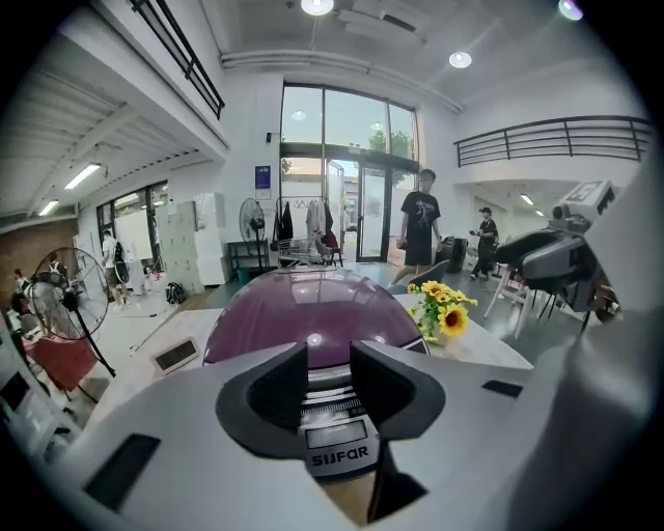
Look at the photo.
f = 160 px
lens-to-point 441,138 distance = 3.12 m
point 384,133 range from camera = 3.16 m
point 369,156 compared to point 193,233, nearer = Point 193,233
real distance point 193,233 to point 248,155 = 1.83 m
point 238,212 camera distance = 2.75 m
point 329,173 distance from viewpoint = 3.20 m
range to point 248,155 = 2.50 m
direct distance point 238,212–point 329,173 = 2.10 m
